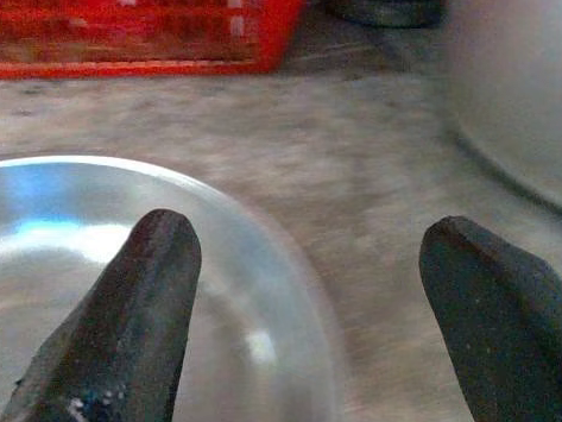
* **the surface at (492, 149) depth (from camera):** 21.9cm.
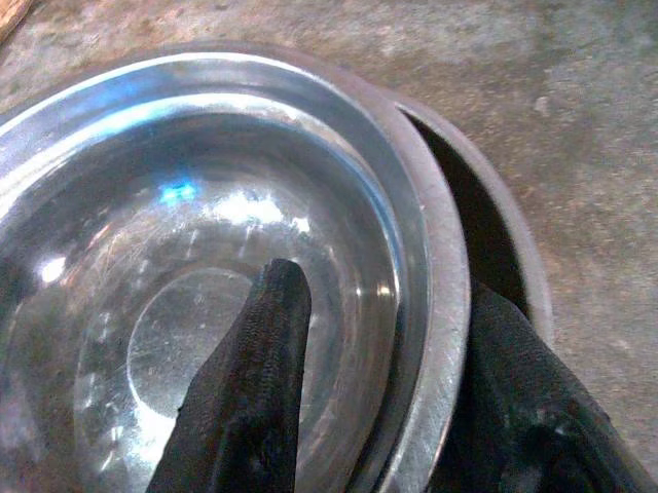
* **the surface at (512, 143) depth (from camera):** 15.4cm.
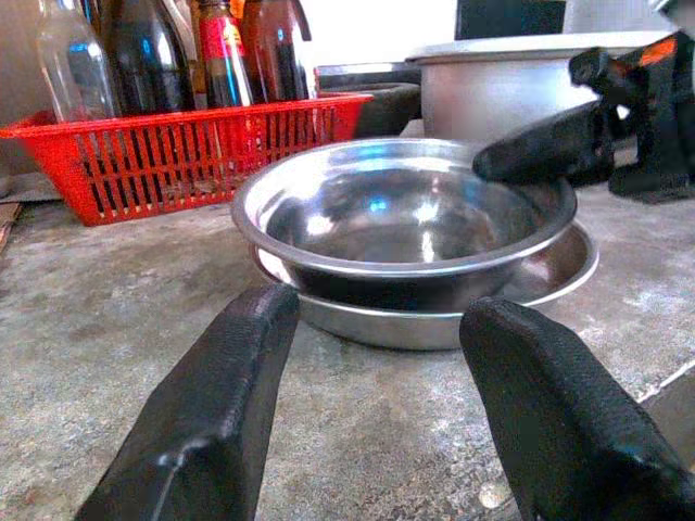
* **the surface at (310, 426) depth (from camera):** 15.4cm.
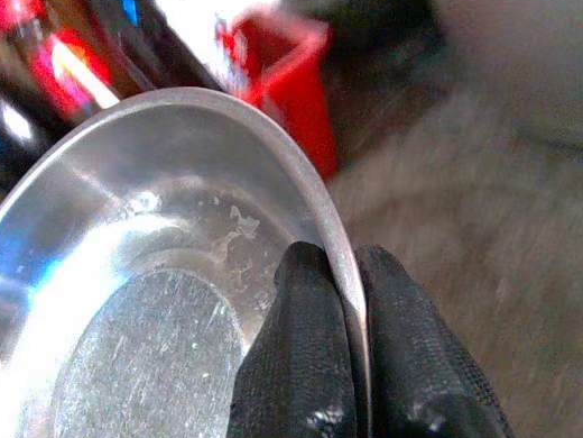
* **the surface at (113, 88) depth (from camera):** 26.8cm.
